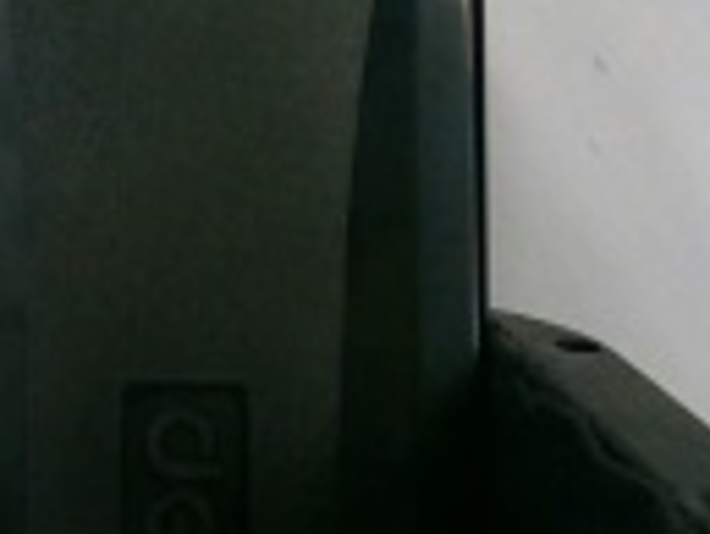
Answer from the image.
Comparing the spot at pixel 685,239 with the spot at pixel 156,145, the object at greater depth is the spot at pixel 685,239.
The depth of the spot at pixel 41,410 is 78 mm.
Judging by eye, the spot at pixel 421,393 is 86 mm from the camera.
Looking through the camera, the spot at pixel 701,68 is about 173 mm away.
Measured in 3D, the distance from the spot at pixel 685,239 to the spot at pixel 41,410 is 110 mm.
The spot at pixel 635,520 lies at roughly 73 mm from the camera.
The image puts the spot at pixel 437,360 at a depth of 87 mm.
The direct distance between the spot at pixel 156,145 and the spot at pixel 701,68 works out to 108 mm.
